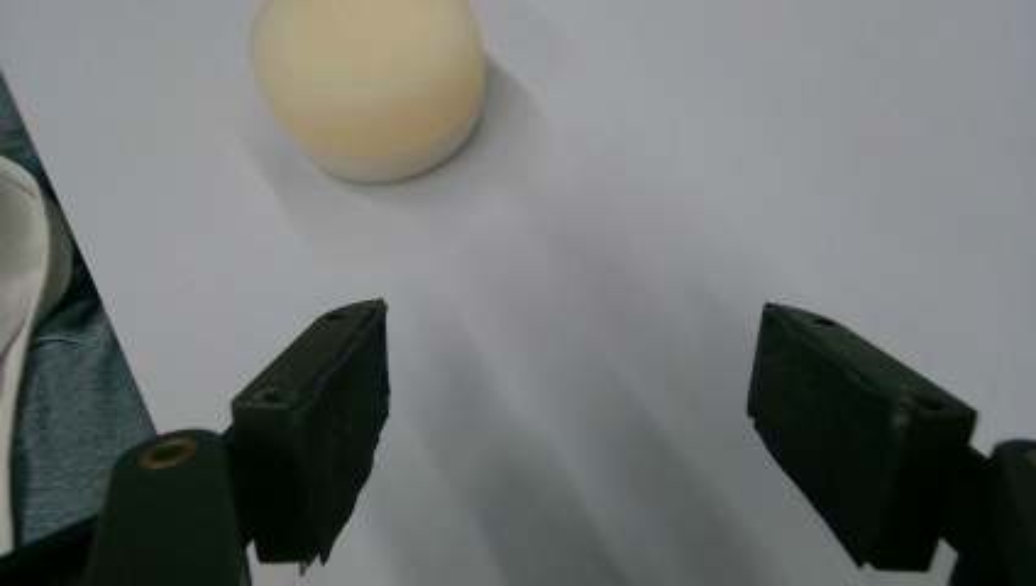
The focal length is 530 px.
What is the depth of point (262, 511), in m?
0.066
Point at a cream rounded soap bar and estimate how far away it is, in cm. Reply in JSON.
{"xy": [367, 67], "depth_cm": 14.1}
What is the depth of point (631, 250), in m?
0.151
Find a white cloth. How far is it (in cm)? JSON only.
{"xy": [32, 228], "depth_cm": 28.3}
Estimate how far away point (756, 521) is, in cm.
11.9
